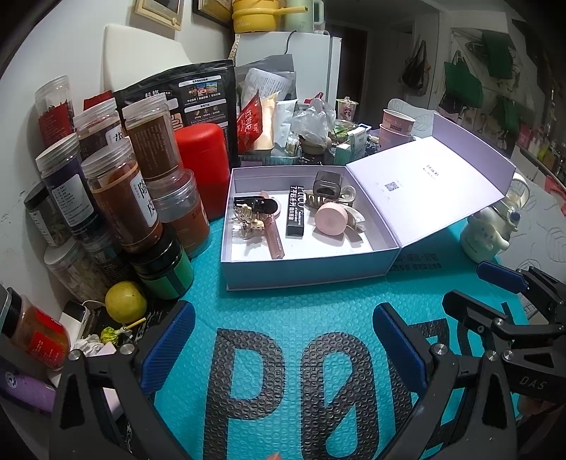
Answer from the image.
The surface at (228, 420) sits 15.4 cm from the camera.
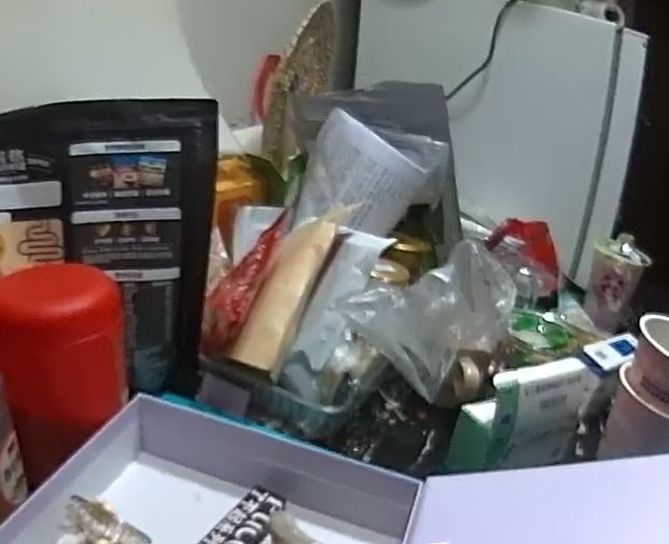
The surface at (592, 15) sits 96.4 cm from the camera.
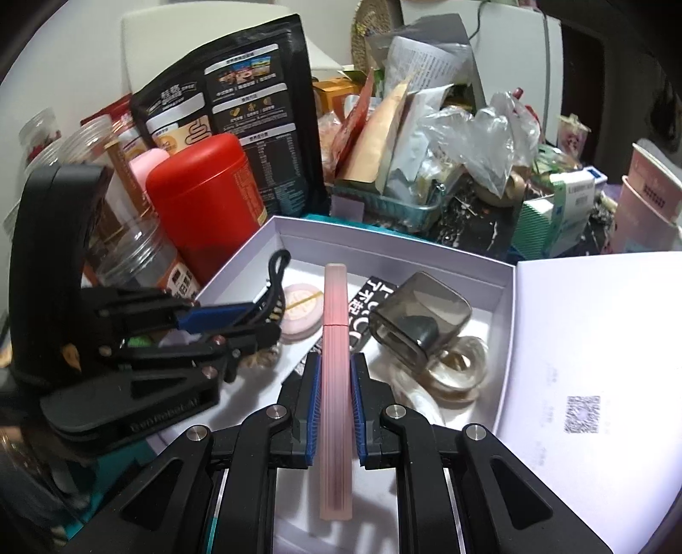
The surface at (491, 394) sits 12.4 cm from the camera.
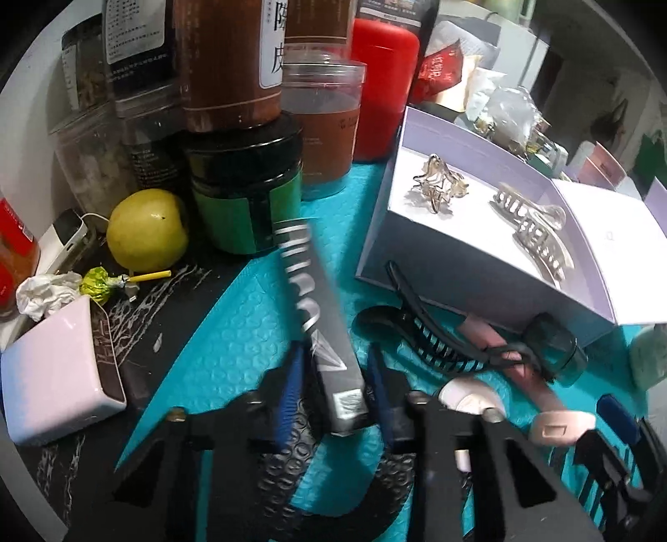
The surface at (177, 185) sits 14.1 cm from the camera.
